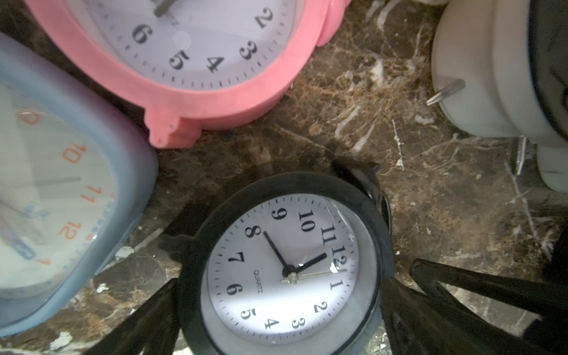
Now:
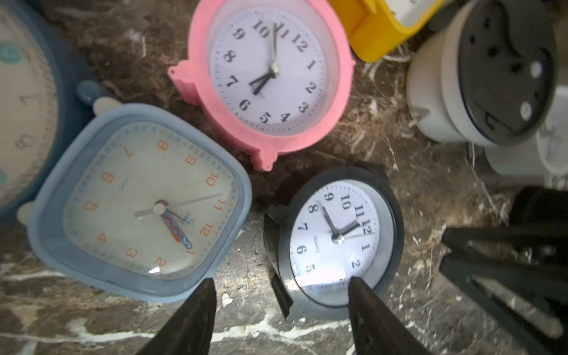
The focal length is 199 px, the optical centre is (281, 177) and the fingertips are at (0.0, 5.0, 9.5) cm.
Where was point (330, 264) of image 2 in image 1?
[280, 307]
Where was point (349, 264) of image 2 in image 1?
[310, 308]
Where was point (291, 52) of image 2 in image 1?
out of view
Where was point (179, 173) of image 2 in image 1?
[9, 136]
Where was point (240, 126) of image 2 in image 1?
[112, 66]
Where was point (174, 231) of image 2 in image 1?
[2, 231]
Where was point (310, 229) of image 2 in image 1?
[249, 260]
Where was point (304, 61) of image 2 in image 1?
out of view
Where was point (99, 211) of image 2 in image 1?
out of view
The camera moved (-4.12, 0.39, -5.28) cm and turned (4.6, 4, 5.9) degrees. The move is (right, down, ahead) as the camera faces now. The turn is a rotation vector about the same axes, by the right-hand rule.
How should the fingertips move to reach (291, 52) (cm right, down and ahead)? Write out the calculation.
Match in image 1: out of view, so can't triangulate
Depth by eye: about 13.8 cm
Right of the camera: about 0.7 cm
Down from the camera: about -8.1 cm
Offset = (right, down, depth) - fingertips = (0.7, -8.1, 13.8) - (0.0, 5.0, 9.5) = (0.7, -13.1, 4.3) cm
Between the fingers? no
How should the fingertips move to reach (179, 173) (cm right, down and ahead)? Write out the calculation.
Match in image 1: (9, 136)
Lens distortion: small
Corrected for the turn = (9, 136) rotated by (-4.6, -4, -5.9) degrees = (-35, 180)
Shift in x = -35 - 179 = -214 px
Pixels from centre = -35 - 281 = -316 px
Depth = (focal length * move right - pixels from centre * move ahead) / shift = (199 * (-4.12) - (-316) * (-5.28)) / (-214) = (-819.88 - 1668.48) / (-214) = -2488.36 / (-214) = 11.6 cm
Right of the camera = (x - centre x) * depth / focal length = (179 - 281) * 11.6 / 199 = -5.9 cm
Down from the camera = (y - centre y) * depth / focal length = (173 - 177) * 11.6 / 199 = -0.2 cm
Offset = (right, down, depth) - fingertips = (-5.9, -0.2, 11.6) - (0.0, 5.0, 9.5) = (-5.9, -5.2, 2.1) cm
Between the fingers? no
